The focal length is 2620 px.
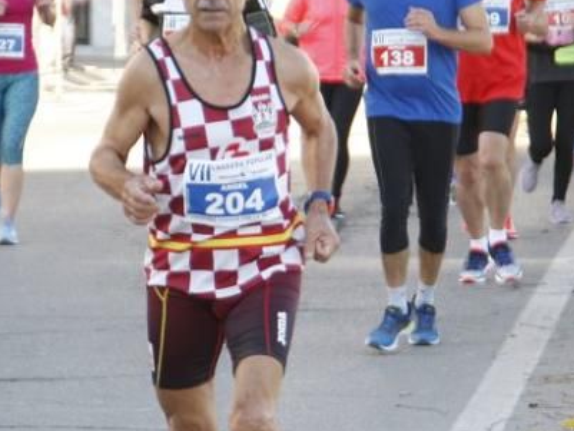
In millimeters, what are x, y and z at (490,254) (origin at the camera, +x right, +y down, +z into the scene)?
(986, 188, 12736)

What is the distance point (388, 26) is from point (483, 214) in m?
2.02

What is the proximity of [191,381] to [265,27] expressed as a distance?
2879 mm

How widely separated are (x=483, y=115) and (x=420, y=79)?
1.67 meters

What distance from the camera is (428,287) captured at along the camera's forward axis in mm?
10873

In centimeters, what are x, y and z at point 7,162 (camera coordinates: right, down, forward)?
(-153, -29, 1432)

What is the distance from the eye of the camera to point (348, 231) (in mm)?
15416

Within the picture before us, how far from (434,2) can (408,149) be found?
604 millimetres

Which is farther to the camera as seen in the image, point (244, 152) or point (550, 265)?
point (550, 265)

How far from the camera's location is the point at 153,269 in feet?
20.4

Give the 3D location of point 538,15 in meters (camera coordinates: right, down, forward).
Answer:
(1.16, -0.93, 12.19)

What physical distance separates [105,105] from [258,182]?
69.8 feet

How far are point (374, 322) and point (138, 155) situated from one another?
32.0ft

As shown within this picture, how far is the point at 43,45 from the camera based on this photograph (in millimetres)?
28855

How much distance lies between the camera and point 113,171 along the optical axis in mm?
6152

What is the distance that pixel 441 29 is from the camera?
10507 millimetres

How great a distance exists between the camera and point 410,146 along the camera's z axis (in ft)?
35.0

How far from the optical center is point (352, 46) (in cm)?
1117

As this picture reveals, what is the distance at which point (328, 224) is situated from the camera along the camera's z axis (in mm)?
6216
